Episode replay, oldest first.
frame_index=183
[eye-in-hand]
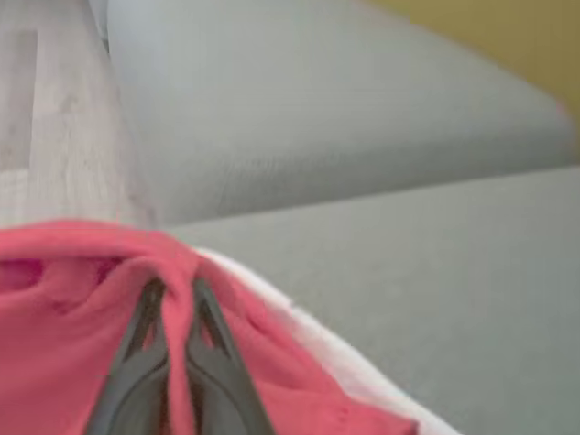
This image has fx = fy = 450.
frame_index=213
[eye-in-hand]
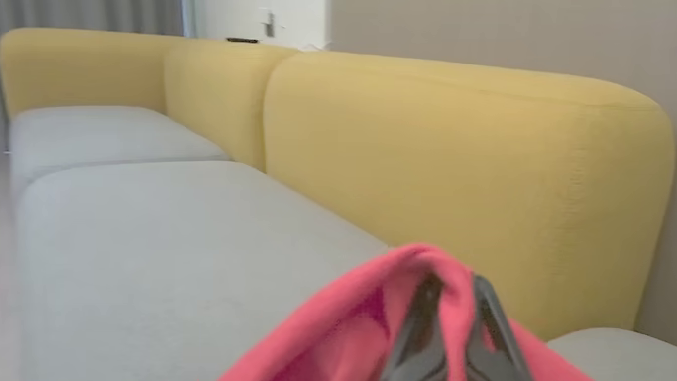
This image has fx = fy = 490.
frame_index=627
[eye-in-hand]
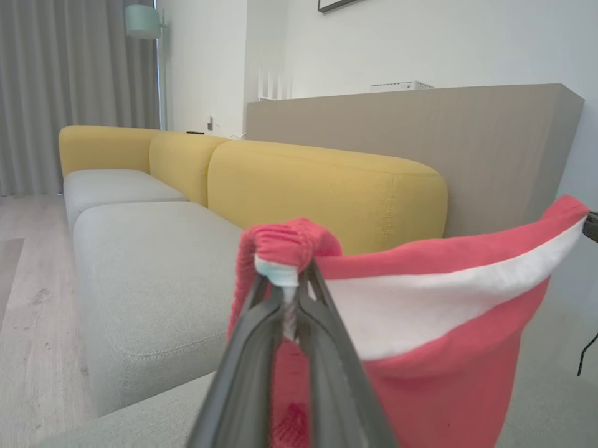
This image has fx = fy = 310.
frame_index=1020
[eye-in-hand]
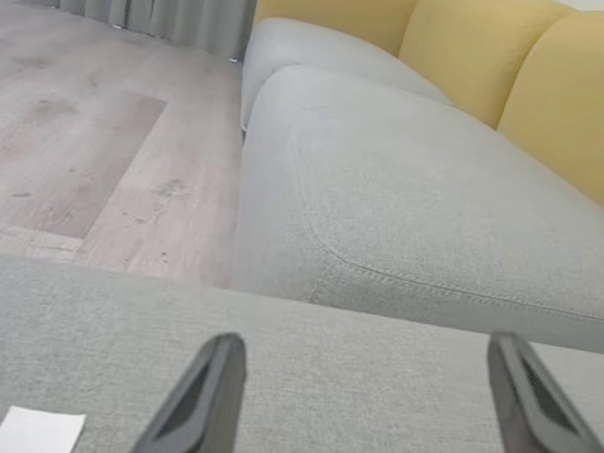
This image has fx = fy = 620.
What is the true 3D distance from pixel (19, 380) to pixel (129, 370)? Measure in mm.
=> 41 mm
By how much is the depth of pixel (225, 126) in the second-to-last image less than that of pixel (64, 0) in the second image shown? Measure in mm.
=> 1096 mm
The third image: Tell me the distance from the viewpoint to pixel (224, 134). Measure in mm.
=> 2059 mm
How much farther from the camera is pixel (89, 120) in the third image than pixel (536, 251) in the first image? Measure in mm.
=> 2481 mm
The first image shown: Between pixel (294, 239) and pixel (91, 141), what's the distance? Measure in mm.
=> 972 mm
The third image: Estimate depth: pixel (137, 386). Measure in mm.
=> 492 mm
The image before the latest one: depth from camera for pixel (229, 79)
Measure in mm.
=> 1929 mm
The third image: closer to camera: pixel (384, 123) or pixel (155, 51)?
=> pixel (384, 123)
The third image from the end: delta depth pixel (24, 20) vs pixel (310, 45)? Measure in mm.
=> 1142 mm
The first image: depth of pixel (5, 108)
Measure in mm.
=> 1225 mm
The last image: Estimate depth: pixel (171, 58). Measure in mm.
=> 2999 mm
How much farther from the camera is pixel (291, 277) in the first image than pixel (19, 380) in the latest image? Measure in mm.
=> 72 mm
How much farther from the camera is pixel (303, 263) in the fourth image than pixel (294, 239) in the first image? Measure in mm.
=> 229 mm
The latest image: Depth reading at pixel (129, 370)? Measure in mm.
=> 259 mm
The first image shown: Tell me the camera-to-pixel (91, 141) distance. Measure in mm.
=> 1133 mm
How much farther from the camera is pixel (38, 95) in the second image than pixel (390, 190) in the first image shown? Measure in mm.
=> 1859 mm
